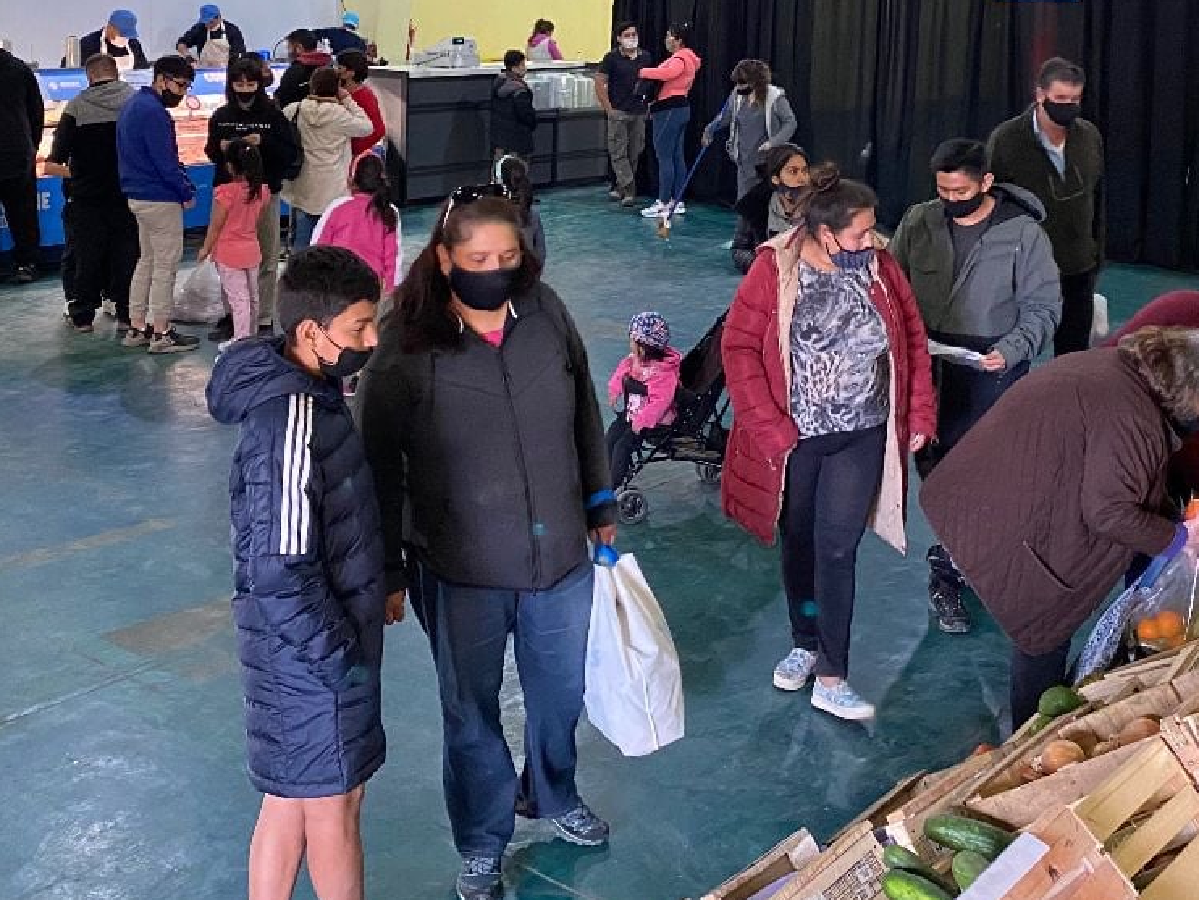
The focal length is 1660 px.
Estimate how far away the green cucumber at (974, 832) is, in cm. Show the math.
Edge pixels: (925, 821), (1008, 845)
Actual span ~ 13.7 cm
Span in pixels = sqrt((1008 - 925)**2 + (845 - 821)**2) = 86 px
Depth = focal length * actual span / span in pixels = 1660 * 13.7 / 86 = 264.4 cm
